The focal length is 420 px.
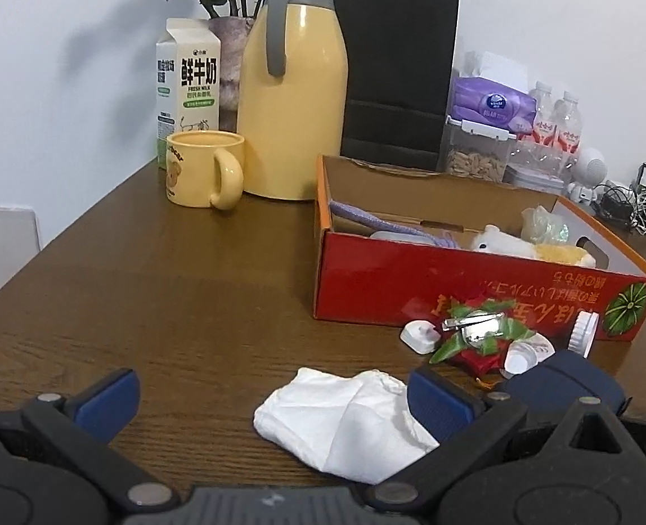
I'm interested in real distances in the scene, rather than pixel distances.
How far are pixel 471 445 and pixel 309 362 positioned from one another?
0.651ft

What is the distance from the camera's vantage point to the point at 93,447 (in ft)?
0.22

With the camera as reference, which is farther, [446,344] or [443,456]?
[446,344]

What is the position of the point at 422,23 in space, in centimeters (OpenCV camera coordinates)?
(16.0, -35.9, 55.3)

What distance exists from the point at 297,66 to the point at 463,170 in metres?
0.33

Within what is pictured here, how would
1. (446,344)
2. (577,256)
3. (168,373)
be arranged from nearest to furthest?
(168,373) → (446,344) → (577,256)

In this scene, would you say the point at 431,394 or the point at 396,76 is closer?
the point at 431,394

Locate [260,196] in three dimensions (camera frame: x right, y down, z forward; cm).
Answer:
(-7.9, -8.4, 52.5)

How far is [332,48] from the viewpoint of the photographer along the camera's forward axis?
46.9cm

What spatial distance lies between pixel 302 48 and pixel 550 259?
1.145ft

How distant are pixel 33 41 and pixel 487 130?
2.861ft

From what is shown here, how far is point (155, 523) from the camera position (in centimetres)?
4.9

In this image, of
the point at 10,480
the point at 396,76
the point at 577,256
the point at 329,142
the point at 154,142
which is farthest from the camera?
the point at 154,142

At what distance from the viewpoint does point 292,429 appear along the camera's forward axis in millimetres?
204

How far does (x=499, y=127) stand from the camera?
0.60 metres

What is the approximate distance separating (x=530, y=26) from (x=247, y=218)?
65.8cm

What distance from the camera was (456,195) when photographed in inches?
19.66

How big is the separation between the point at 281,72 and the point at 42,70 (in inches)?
22.94

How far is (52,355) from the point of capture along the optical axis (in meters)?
0.23

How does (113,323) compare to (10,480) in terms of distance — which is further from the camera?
(113,323)

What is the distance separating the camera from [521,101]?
22.49 inches

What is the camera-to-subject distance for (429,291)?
0.29 metres

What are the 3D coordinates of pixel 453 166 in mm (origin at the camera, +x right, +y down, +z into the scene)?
(213, -153, 646)
